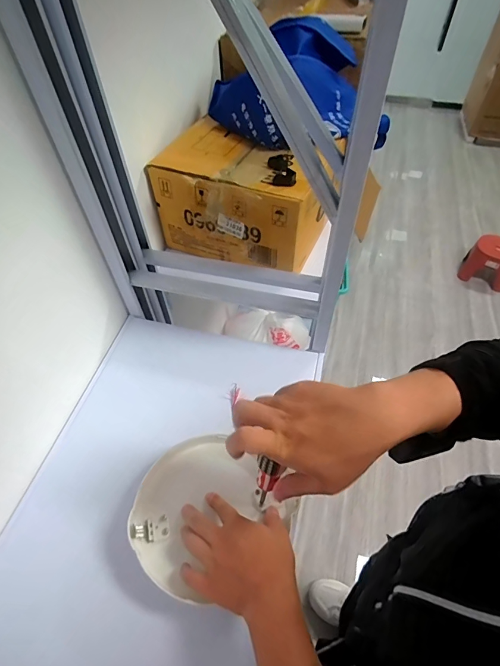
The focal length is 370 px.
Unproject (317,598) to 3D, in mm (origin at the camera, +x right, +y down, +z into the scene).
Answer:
(226, 890, 1241)

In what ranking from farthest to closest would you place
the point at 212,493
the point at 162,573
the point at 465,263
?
1. the point at 465,263
2. the point at 212,493
3. the point at 162,573

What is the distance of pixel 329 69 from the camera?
84.0cm

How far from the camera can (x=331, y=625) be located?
1.195m

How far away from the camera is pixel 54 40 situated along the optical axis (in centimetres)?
43.5

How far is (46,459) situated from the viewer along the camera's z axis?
0.649 meters

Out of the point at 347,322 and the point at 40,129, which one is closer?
the point at 40,129

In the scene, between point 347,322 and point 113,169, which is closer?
point 113,169

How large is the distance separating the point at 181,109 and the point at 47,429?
30.98 inches

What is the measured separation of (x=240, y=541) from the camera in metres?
0.421

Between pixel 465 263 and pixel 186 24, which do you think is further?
pixel 465 263

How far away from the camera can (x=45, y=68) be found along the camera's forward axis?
1.410ft

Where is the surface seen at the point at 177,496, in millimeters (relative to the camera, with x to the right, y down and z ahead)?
(-103, 231, 523)

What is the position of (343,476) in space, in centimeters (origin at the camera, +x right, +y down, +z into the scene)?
(8.1, 12.4, 32.1)

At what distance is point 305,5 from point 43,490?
1515 mm

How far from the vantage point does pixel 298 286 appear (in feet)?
2.236

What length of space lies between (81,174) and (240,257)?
1.174 ft

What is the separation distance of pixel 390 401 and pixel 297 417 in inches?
3.32

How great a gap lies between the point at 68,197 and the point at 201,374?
1.180ft

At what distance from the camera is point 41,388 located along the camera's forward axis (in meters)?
0.653

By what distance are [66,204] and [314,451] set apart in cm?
50.4

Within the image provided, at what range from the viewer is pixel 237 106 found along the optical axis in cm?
77.5

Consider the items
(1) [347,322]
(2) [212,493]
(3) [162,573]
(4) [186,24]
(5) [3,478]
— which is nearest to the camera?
(3) [162,573]
